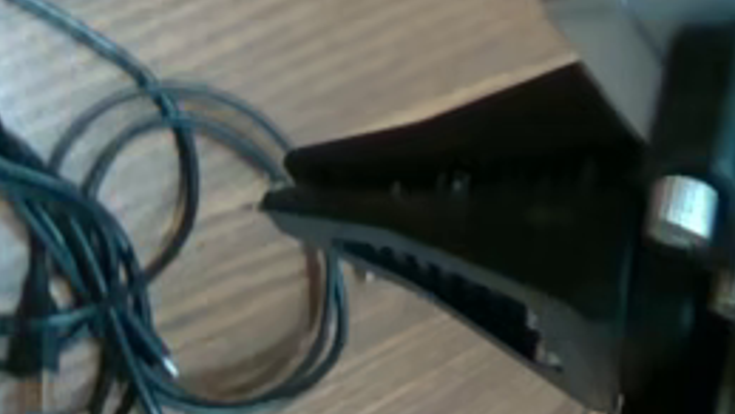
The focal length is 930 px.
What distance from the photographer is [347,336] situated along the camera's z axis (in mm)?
387

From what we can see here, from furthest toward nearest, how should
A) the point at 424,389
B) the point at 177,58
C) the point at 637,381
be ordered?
the point at 424,389, the point at 177,58, the point at 637,381

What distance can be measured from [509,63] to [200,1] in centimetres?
16.0

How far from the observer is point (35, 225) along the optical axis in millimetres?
322

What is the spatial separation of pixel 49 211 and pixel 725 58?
0.277 m

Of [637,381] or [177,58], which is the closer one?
[637,381]

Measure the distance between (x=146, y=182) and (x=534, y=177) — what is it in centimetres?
22.8

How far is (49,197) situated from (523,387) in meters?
0.230

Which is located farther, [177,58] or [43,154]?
[177,58]

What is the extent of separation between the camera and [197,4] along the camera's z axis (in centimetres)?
37.1

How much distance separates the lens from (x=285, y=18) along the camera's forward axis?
0.390m

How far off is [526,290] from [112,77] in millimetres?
246

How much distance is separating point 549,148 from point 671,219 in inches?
2.06

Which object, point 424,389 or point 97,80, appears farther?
point 424,389

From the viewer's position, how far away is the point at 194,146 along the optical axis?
0.363m

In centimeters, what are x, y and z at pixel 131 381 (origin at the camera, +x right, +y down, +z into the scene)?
(-8.3, 6.2, 33.7)

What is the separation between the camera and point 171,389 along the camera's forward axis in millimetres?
344

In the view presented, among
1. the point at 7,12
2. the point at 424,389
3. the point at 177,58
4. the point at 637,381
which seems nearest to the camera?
the point at 637,381

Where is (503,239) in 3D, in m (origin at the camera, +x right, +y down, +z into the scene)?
(0.022, 0.005, 0.150)

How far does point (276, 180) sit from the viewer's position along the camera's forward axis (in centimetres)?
37.9

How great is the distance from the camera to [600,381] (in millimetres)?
159

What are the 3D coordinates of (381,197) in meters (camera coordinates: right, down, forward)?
(0.003, -0.002, 0.170)

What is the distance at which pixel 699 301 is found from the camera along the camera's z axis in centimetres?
13.0
